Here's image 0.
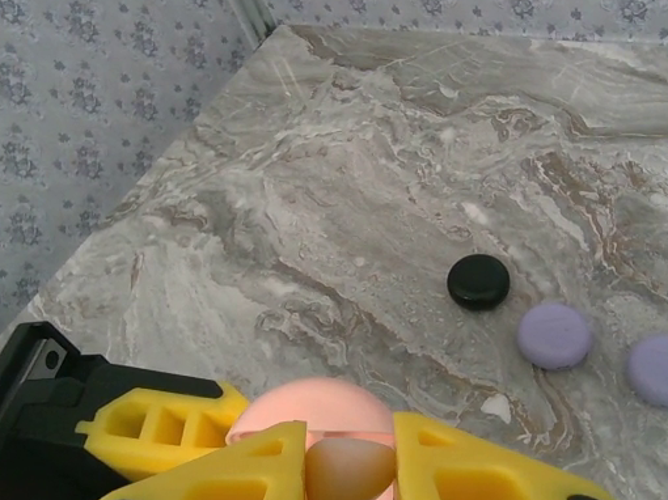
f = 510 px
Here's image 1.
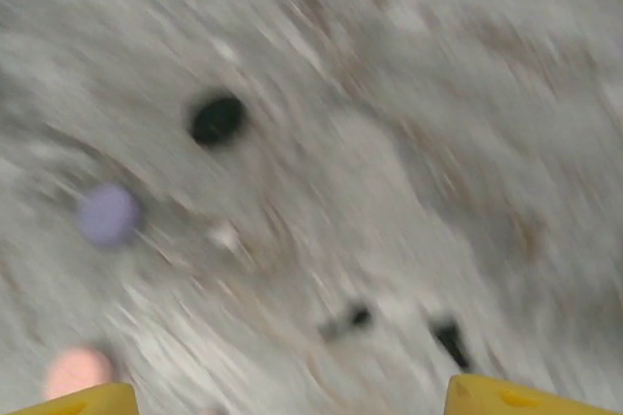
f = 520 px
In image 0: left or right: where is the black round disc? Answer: Right.
